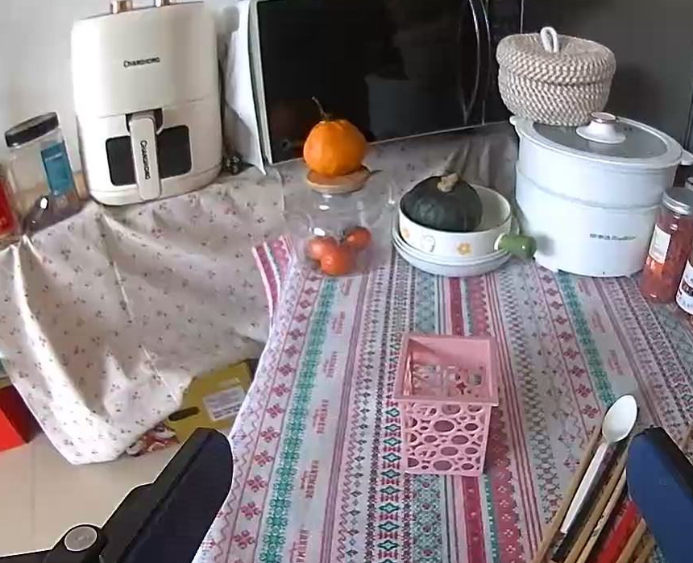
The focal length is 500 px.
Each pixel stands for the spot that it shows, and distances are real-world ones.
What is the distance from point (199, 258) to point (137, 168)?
0.642 feet

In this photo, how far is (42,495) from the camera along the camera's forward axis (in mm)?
743

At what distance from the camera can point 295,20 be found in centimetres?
61.3

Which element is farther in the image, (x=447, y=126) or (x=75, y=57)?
(x=447, y=126)

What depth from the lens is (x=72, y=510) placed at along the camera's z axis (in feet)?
2.36

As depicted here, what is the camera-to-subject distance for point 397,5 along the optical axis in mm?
656

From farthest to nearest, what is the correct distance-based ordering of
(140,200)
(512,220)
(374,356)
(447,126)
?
1. (447,126)
2. (140,200)
3. (512,220)
4. (374,356)

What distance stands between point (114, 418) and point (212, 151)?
1.470ft

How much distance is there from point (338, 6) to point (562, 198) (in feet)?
1.34

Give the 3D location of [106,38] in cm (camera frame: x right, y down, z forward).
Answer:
(-35.3, -33.7, 58.1)

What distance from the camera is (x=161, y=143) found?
68.0 centimetres

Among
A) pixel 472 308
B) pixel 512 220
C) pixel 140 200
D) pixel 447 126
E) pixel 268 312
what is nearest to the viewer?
pixel 472 308

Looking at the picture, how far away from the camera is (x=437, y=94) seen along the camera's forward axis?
76.9 centimetres

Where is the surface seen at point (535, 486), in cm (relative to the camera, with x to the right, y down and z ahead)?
(15.7, 17.7, 37.7)

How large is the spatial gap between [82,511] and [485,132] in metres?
1.02

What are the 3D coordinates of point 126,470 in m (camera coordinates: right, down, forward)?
(-0.415, 0.335, 0.796)

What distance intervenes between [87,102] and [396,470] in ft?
2.12

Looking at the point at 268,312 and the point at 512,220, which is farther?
the point at 268,312

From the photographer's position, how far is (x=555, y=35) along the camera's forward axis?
0.61 m

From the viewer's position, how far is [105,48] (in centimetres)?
58.7

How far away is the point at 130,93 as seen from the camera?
2.055 ft

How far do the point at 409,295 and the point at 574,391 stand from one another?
0.24 m
